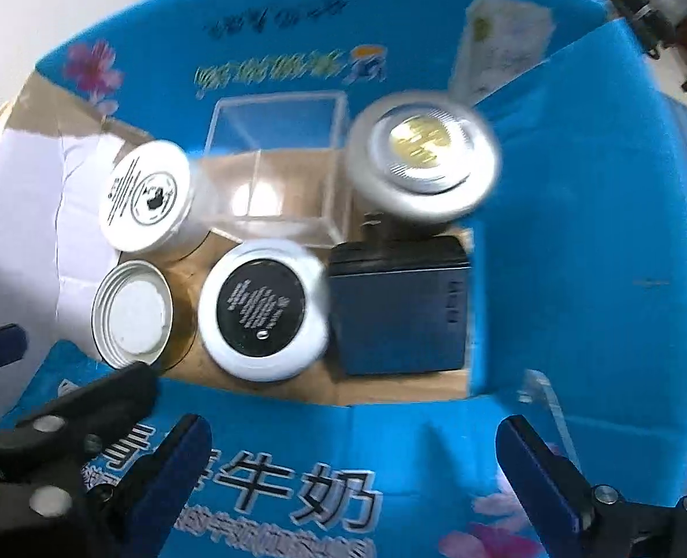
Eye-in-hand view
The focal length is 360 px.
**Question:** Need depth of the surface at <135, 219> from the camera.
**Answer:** Its depth is about 173 mm.

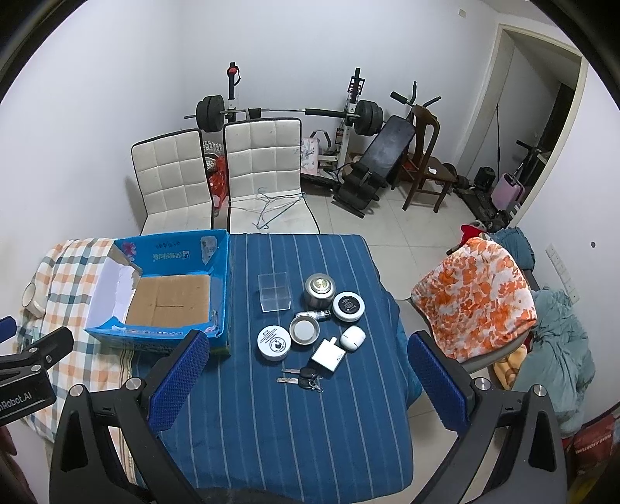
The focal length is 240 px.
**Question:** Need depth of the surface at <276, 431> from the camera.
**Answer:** Its depth is about 370 mm.

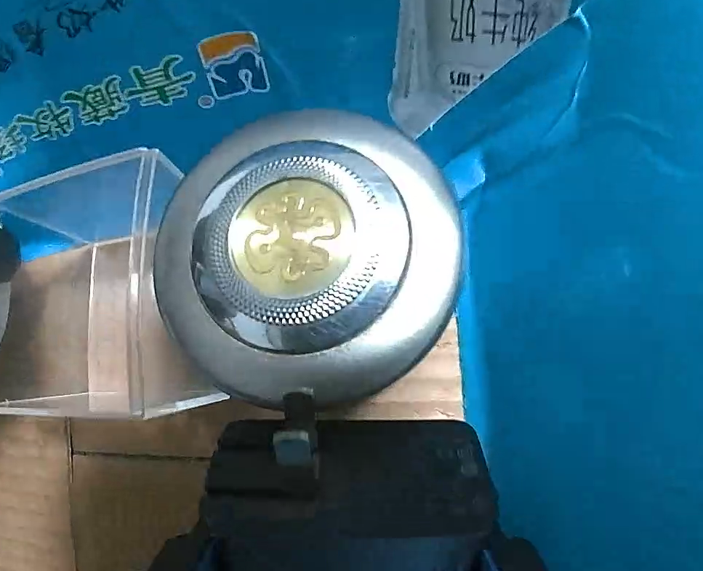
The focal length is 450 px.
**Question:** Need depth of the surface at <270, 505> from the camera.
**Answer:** Its depth is about 74 mm.

